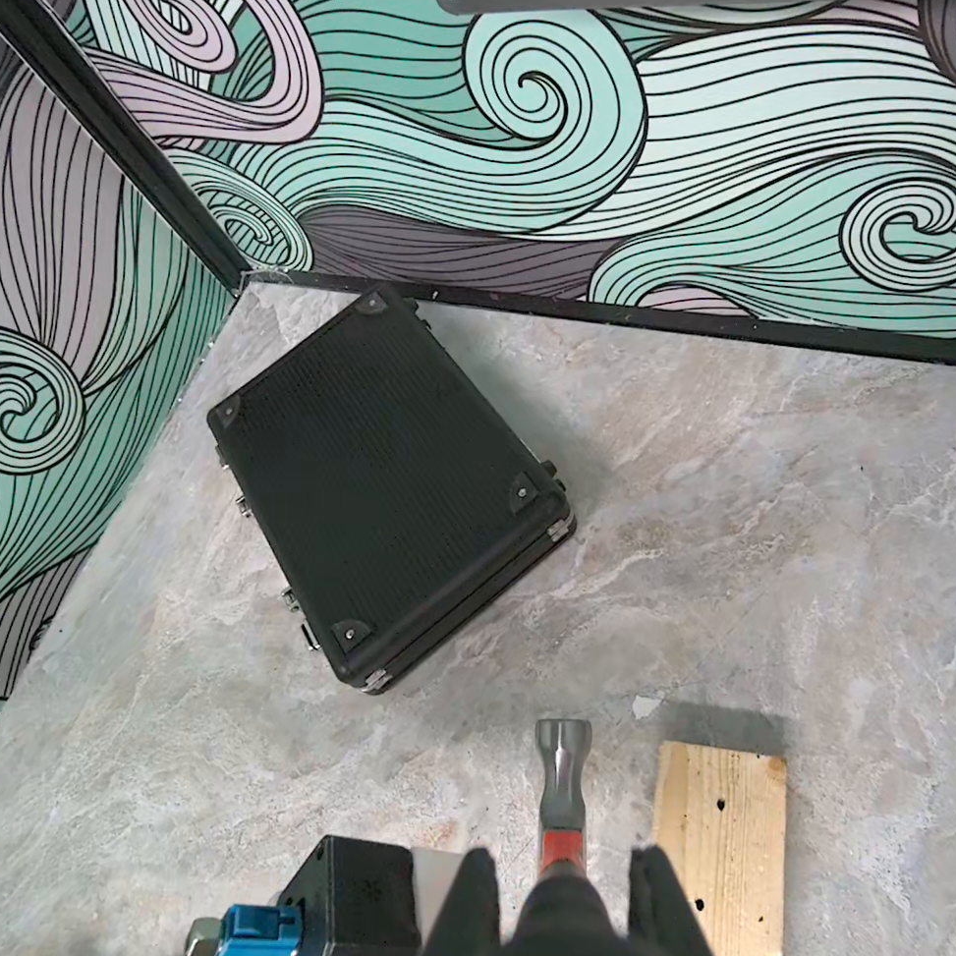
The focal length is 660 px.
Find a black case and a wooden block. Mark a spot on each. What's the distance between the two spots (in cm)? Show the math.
Black case: at (409, 505), depth ≈ 52.1 cm
Wooden block: at (716, 788), depth ≈ 40.5 cm
Gap across the image ≈ 26.8 cm
Depth gap = 52.1 - 40.5 = 11.6 cm
Distance = √(gap across the image² + depth gap²) = √(26.8² + 11.6²) = 29.2 cm
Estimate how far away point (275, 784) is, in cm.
51.0
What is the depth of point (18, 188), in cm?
60.2
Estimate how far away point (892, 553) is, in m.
0.49
